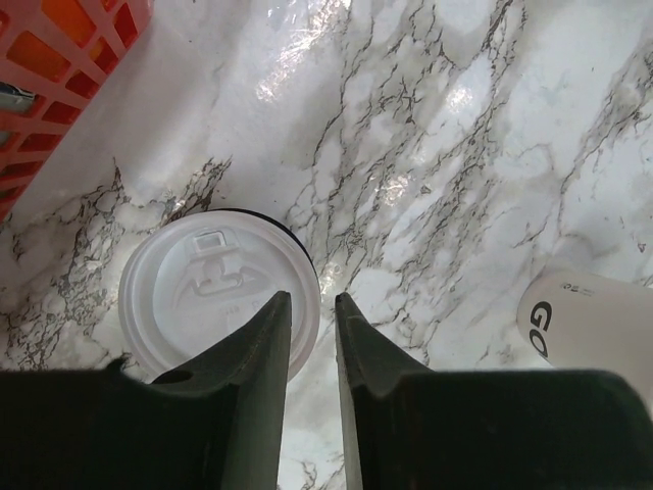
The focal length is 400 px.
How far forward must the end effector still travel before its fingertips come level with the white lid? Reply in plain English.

It's 0.034m.

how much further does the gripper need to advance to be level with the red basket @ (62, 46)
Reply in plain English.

0.042m.

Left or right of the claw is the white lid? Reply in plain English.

My answer: left.

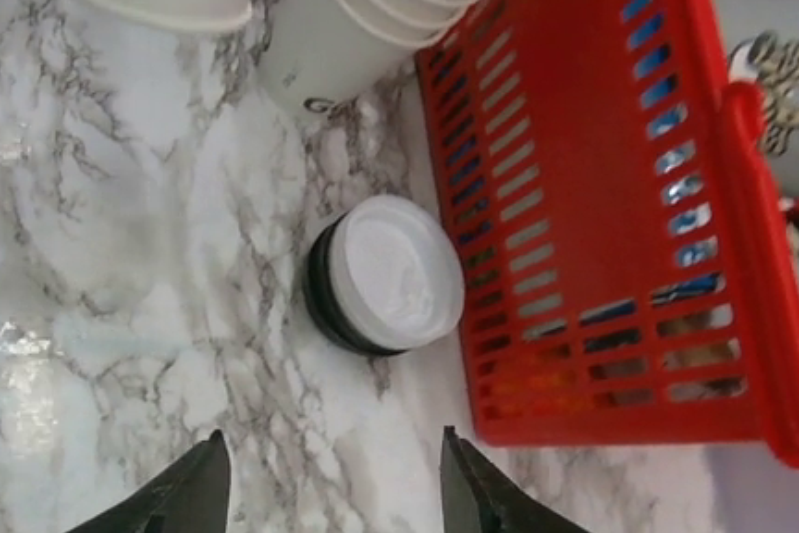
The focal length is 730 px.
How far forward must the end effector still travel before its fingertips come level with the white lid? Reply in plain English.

It's 0.245m.

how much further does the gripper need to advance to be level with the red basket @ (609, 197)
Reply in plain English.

0.221m.

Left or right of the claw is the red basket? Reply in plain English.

My answer: right.

